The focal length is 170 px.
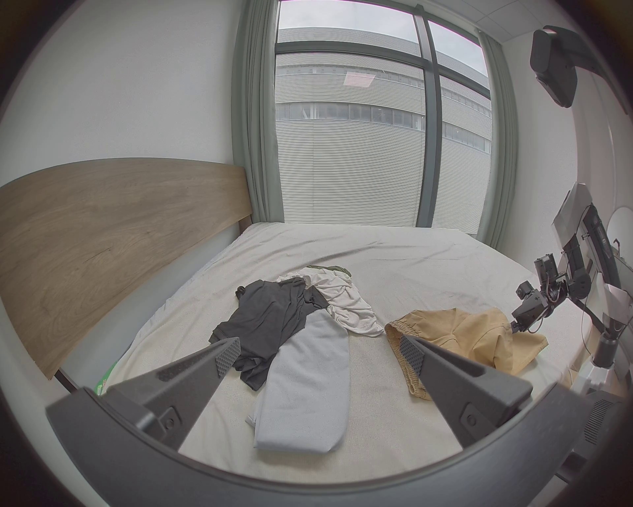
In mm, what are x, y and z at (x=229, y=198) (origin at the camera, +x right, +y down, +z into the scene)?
(-563, -361, 1010)

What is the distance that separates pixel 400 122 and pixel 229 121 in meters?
1.448

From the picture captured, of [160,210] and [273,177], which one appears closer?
[160,210]

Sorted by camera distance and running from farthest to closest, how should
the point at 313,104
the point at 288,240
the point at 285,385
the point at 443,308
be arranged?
the point at 313,104 → the point at 288,240 → the point at 443,308 → the point at 285,385

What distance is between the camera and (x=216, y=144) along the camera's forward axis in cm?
90.7

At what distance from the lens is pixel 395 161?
1352 millimetres

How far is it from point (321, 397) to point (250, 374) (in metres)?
0.141

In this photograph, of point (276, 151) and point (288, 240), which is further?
point (276, 151)

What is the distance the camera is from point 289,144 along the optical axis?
128.9cm

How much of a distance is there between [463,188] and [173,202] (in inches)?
87.94

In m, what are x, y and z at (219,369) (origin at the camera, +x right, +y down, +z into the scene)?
(-0.045, 0.053, 0.063)

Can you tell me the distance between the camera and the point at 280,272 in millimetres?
669

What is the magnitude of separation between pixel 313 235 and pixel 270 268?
48.0cm

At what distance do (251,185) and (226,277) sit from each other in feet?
3.069

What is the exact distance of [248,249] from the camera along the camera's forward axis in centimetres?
86.9

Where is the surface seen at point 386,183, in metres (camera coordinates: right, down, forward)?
(0.640, -0.641, 1.428)

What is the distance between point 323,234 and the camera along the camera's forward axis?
44.31 inches

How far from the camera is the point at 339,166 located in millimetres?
1369

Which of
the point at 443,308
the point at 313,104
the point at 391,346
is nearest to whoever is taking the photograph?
the point at 391,346

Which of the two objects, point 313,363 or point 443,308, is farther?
point 443,308

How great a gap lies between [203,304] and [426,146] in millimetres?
1983

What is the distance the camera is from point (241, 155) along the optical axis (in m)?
1.174

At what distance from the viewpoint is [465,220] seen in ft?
4.775
